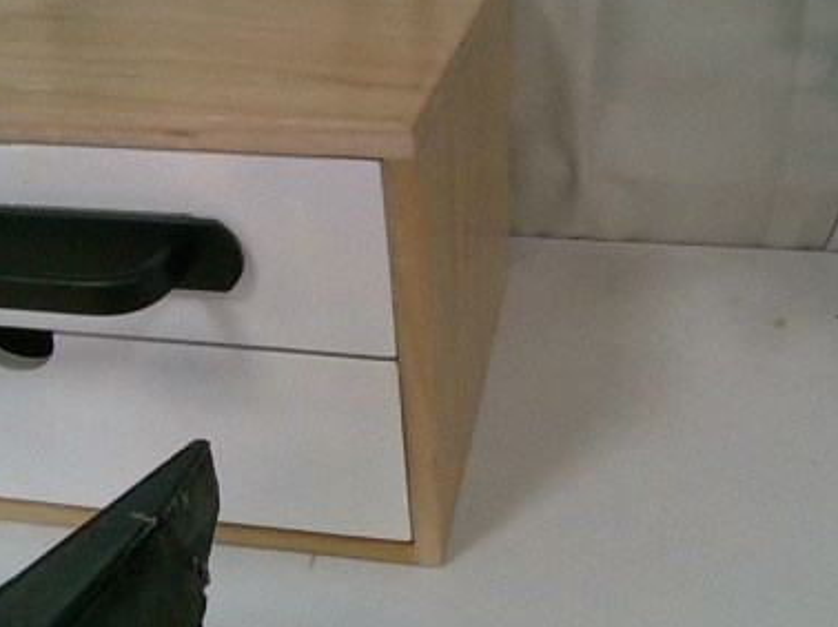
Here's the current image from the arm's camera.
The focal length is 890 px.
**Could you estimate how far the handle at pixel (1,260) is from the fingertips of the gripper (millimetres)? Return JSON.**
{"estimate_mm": 261}

